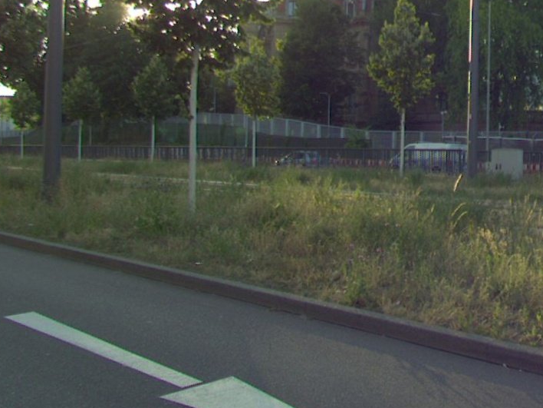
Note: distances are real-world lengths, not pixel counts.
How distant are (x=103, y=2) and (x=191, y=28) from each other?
7224 centimetres

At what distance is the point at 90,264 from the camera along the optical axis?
9.97m

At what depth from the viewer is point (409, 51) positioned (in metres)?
27.2

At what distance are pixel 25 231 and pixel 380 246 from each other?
6.38m

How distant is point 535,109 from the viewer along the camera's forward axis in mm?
55737

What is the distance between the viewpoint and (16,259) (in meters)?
11.0

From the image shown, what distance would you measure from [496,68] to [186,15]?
149 feet

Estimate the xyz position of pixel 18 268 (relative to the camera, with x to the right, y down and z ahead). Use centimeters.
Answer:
(-292, 71, 1020)

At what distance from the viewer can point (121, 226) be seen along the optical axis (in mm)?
13106

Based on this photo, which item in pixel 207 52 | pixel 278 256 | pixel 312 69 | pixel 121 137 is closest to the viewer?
pixel 278 256

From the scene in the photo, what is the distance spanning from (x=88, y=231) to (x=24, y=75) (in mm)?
10506

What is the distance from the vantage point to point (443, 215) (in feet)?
35.5

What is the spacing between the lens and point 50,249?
10986mm

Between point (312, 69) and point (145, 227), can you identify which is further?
point (312, 69)

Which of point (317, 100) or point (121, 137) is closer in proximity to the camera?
point (317, 100)

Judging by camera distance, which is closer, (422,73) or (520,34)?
(422,73)

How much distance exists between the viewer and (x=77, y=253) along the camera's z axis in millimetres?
10401

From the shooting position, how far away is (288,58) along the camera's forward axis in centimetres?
7566

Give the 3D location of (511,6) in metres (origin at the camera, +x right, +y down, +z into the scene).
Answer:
(17.77, -14.30, 54.29)

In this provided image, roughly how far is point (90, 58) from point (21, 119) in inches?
863

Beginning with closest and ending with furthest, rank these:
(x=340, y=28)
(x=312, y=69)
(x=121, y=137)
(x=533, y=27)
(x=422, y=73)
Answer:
(x=422, y=73) → (x=533, y=27) → (x=312, y=69) → (x=340, y=28) → (x=121, y=137)

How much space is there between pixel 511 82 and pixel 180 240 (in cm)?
4964

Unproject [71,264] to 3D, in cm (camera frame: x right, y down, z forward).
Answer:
(-234, 69, 1021)
